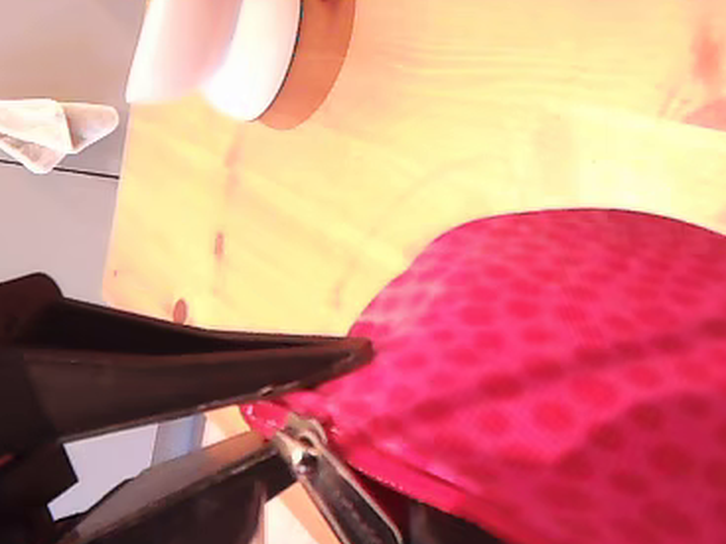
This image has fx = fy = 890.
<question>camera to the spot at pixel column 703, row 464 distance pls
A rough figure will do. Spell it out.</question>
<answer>five inches</answer>
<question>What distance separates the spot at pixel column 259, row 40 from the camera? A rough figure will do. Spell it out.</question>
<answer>twenty-three inches</answer>
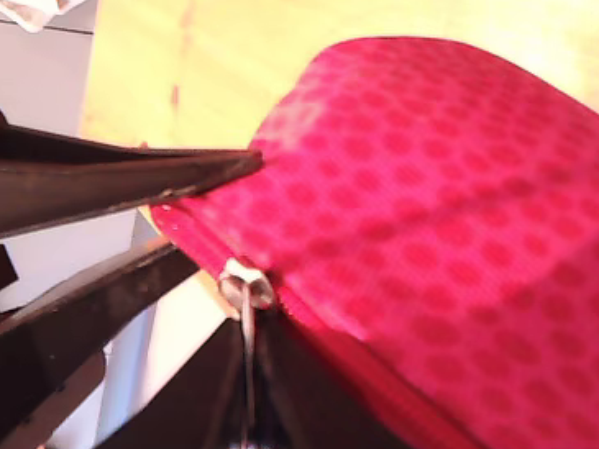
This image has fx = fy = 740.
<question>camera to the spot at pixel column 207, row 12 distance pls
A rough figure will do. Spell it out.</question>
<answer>twenty-three inches</answer>
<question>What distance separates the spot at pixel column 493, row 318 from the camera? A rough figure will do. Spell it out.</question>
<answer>five inches</answer>
